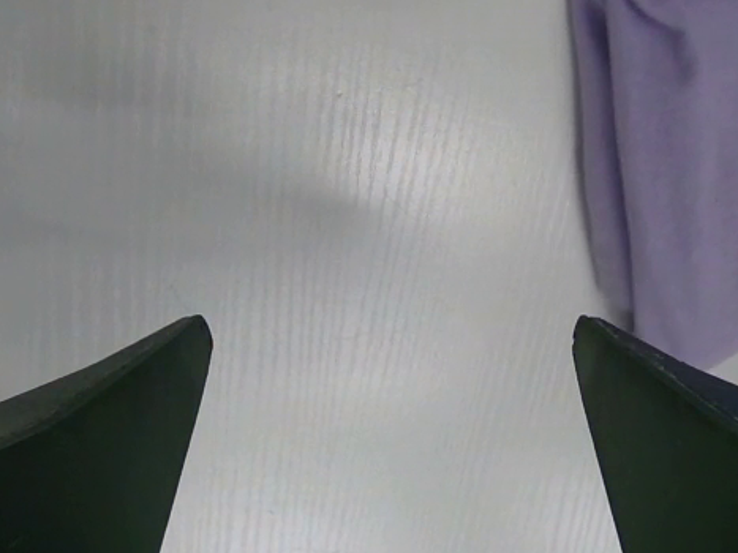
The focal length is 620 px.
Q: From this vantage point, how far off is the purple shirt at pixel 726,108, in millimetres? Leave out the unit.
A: 244
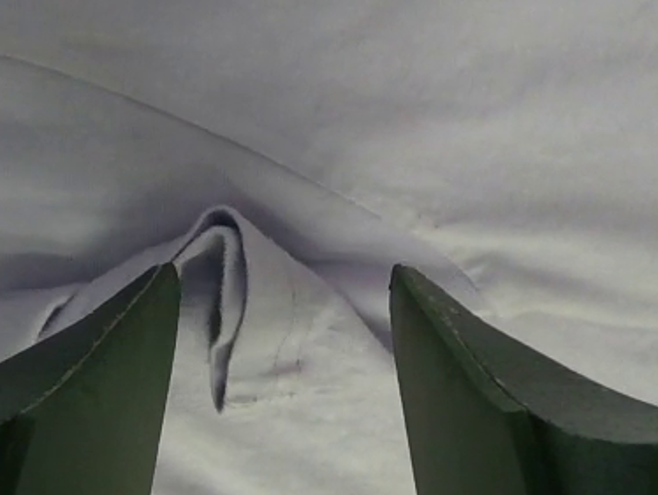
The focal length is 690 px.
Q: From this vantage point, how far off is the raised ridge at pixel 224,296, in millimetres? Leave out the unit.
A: 183
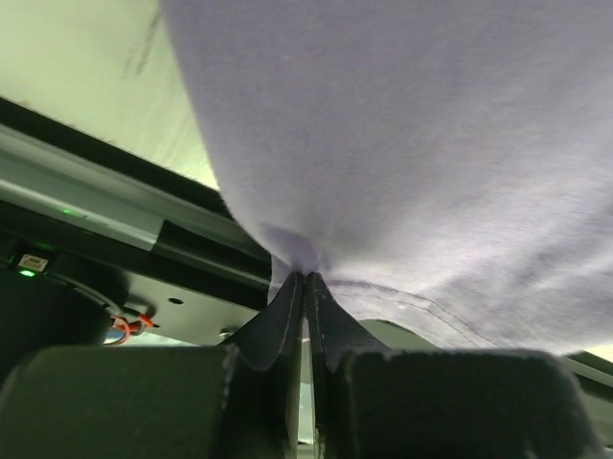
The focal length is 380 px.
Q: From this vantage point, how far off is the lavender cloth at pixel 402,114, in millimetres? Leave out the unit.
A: 82
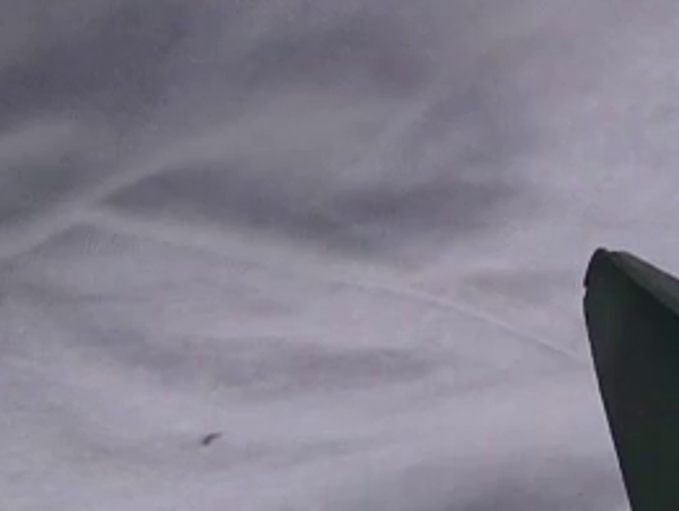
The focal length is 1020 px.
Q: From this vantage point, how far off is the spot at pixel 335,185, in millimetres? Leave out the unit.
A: 162
